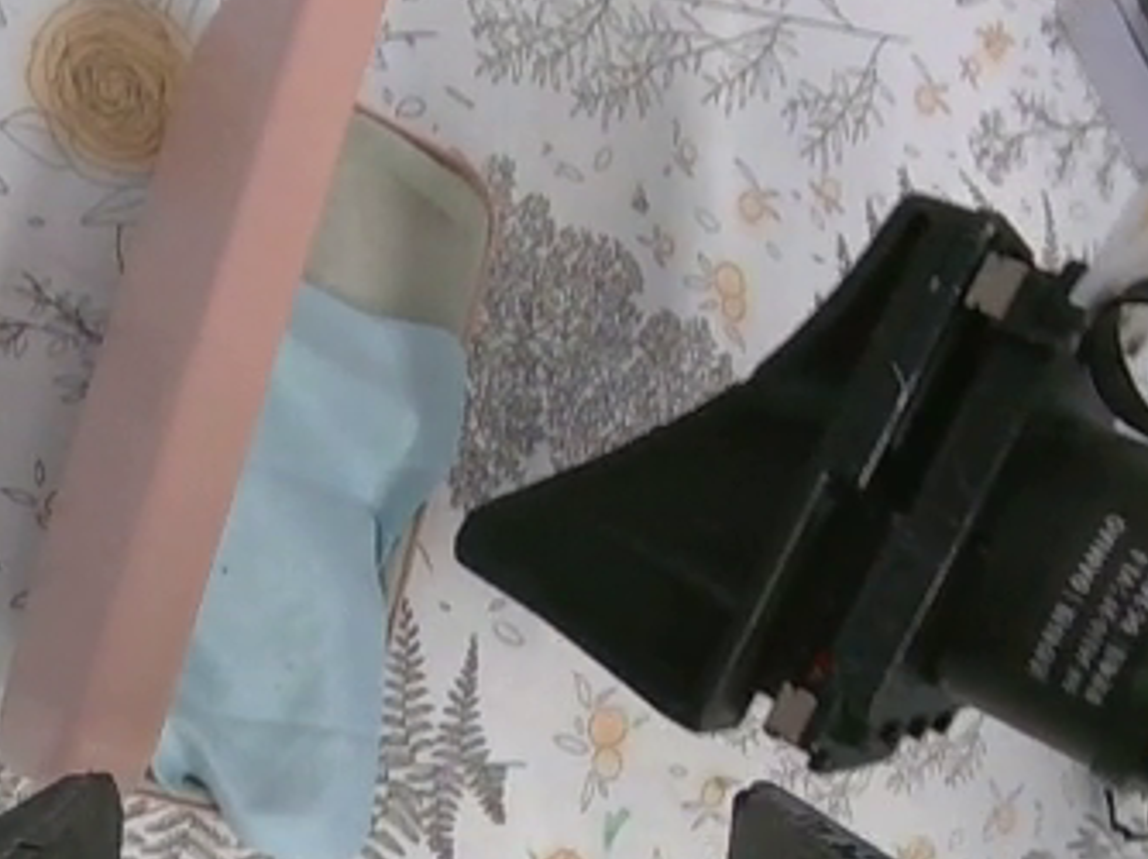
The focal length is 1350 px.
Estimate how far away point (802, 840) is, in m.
0.121
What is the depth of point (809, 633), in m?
0.252
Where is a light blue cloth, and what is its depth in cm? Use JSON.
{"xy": [273, 723], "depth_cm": 30.4}
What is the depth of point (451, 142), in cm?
33.5
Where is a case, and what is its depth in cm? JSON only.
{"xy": [280, 187], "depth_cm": 22.0}
